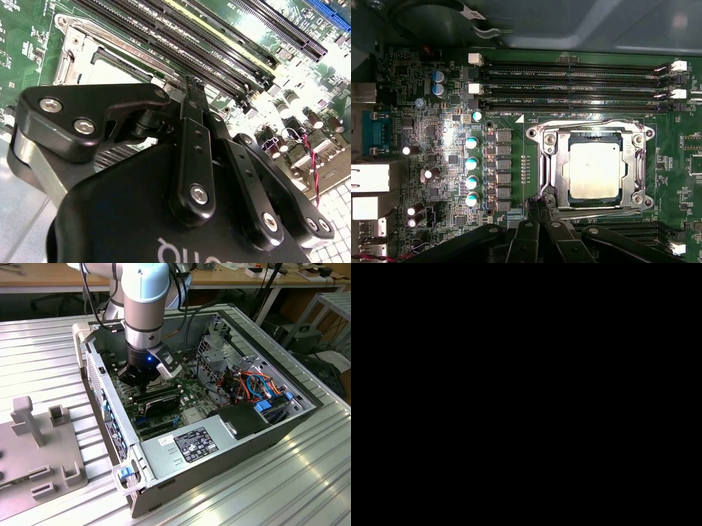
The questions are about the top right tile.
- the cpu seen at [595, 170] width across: 0.040 m.
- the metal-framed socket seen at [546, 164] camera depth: 0.165 m.
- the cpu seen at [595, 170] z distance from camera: 0.165 m.
